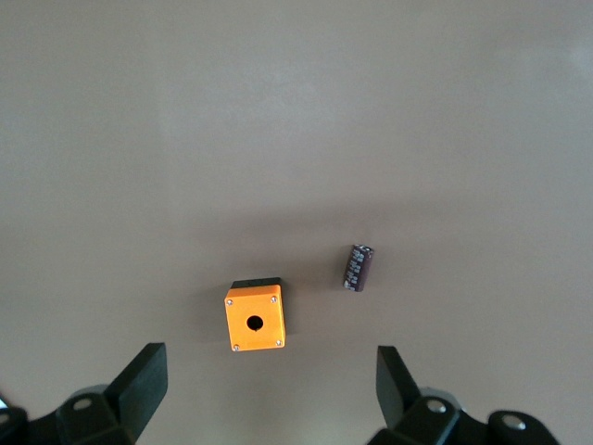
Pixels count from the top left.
The camera's distance to the spot at x=475, y=149 comes out to 491 millimeters.
The spot at x=365, y=191 appears at a camera distance of 502 millimeters.
Between the spot at x=76, y=31 and the spot at x=65, y=298, the more distant from the lens is the spot at x=65, y=298.
The distance separating the spot at x=475, y=149 and the spot at x=362, y=23 is roughly 226 millimeters.
The distance between the lens and the spot at x=362, y=23 is 455 millimeters.
From where the picture was taken, the spot at x=562, y=227 is about 516 millimeters away.
The spot at x=365, y=191 lies at a distance from the spot at x=65, y=298 of about 471 millimeters.
The spot at x=390, y=80 is at a depth of 470 millimeters.
